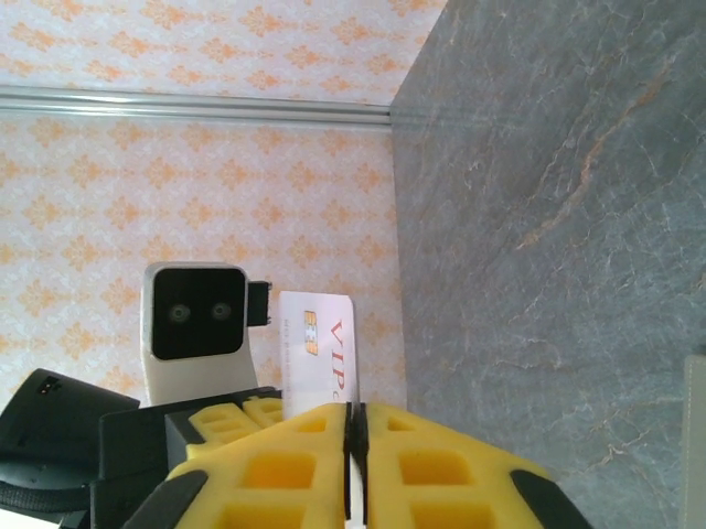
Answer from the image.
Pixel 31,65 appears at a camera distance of 658 mm.
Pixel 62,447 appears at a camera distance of 215 mm.
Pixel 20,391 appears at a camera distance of 217 mm.
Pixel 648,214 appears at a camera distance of 242 mm.
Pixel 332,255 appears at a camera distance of 786 mm.
